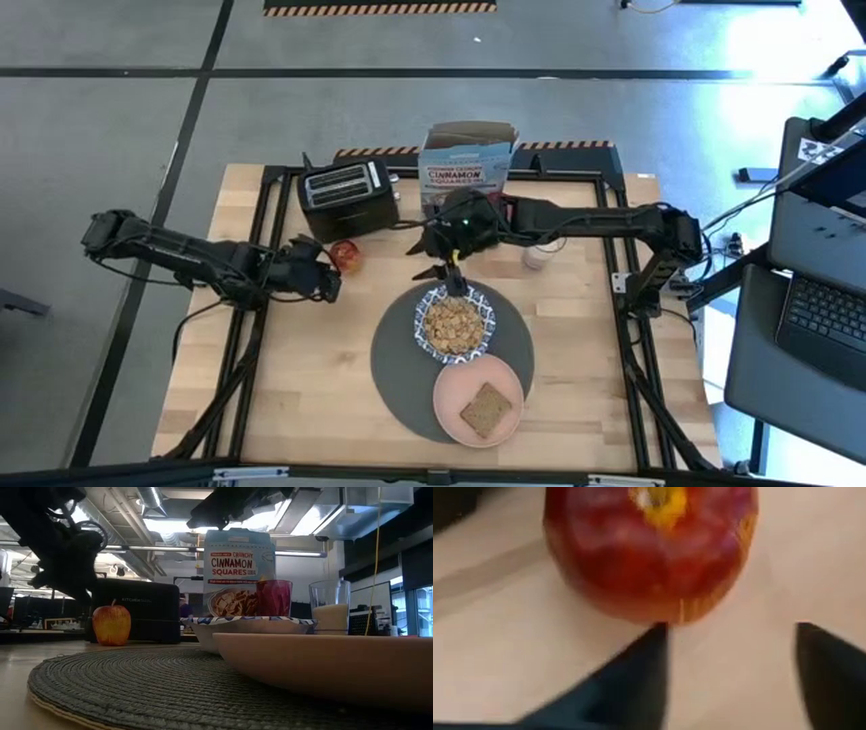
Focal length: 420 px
Input: How far in front of the end effector tip, along its axis, is the apple at (x=650, y=517), in centimeters?
Output: It's 1.4 cm.
Input: In the wrist view, how should the gripper be shifted to sit in line with the apple at (x=650, y=517), in centimeters?
Output: That's 2.2 cm to the left and 2.9 cm up.
